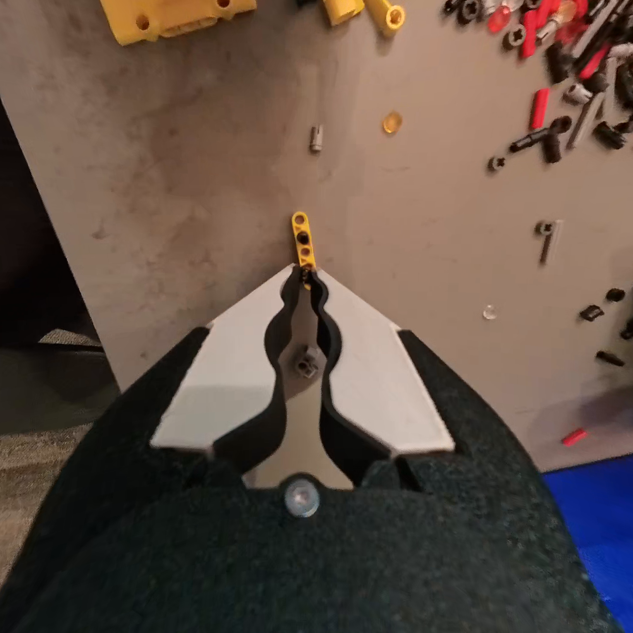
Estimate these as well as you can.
**Depth-wise, which is further back, the small yellow beam near (x=302, y=239) or the point at (x=393, y=472)? Format: JSON**
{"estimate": "small yellow beam near (x=302, y=239)"}

**hey which is further back, the table near (x=198, y=168) or the point at (x=34, y=453)
Format: JSON**
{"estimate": "point at (x=34, y=453)"}

**Which is farther from the spot the photo was taken from, the point at (x=35, y=365) or the point at (x=226, y=175)? Format: JSON**
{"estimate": "point at (x=35, y=365)"}

**i need the depth for the point at (x=445, y=27)
(in inches) Format: JSON**
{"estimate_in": 5.0}

**Compute the depth of the point at (x=285, y=64) in camera coordinates. (in inches) Format: JSON**
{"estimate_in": 5.0}

